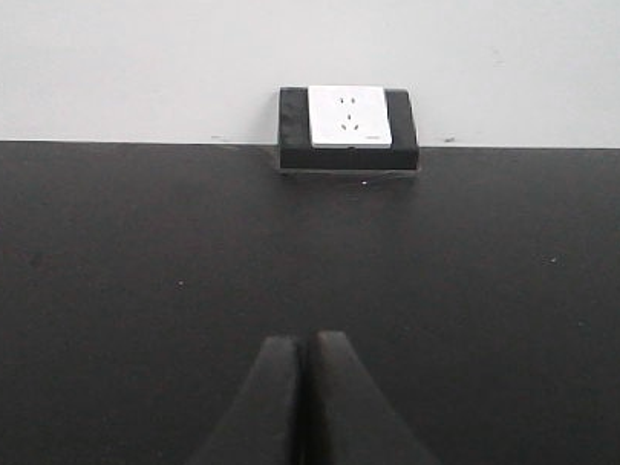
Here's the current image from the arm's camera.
> Which is closest to the camera between point (580,369) and point (20,253)? Format: JSON
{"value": "point (580,369)"}
> Could you figure out which of point (460,185) and point (55,294) is farther away? Format: JSON
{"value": "point (460,185)"}
> Camera distance of point (244,169) (metres)? Format: JSON
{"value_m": 0.79}
> So which is further, point (173,89) or point (355,344)? Format: JSON
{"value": "point (173,89)"}
> Calculate the distance from point (580,369) to point (20,253). Report lengths in metres. Format: JSON
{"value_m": 0.42}
